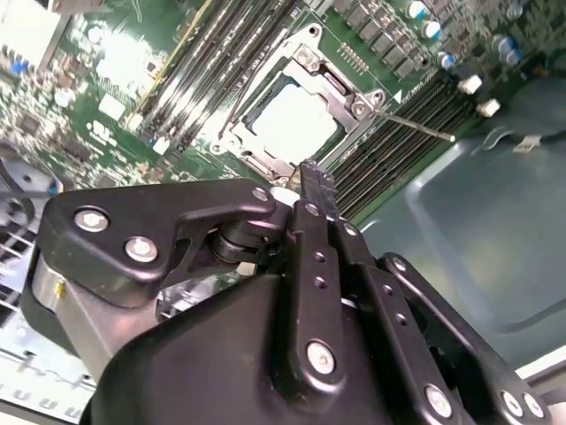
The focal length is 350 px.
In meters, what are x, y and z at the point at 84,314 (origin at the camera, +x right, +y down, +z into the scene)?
(-0.037, 0.020, 0.066)

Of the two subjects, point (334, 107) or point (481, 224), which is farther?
point (334, 107)

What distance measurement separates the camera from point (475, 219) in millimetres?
193

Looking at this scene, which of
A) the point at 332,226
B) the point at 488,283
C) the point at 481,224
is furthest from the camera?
the point at 481,224

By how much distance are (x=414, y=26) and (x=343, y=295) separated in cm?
17.1

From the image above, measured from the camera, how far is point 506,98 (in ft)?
0.72

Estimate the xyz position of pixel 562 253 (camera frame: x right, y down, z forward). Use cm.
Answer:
(11.8, 1.8, 14.6)

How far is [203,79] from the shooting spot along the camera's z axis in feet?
0.69

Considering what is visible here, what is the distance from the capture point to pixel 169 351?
0.191 feet

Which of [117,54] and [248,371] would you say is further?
[117,54]

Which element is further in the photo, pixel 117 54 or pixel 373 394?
pixel 117 54

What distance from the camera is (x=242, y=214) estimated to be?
102 millimetres

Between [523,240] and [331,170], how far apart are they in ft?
0.40

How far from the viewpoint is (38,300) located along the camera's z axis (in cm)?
7.6

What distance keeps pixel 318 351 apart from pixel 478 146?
0.687ft

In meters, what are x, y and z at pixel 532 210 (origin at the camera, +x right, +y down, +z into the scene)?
(0.122, 0.000, 0.169)

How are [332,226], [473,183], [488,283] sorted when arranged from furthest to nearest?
[473,183] → [488,283] → [332,226]

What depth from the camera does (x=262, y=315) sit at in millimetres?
75

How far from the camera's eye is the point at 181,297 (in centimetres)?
33.1

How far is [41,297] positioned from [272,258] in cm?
6.1

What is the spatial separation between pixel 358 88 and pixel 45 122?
20.2 cm

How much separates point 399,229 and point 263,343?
186 mm

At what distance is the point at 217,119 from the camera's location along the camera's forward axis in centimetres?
22.4
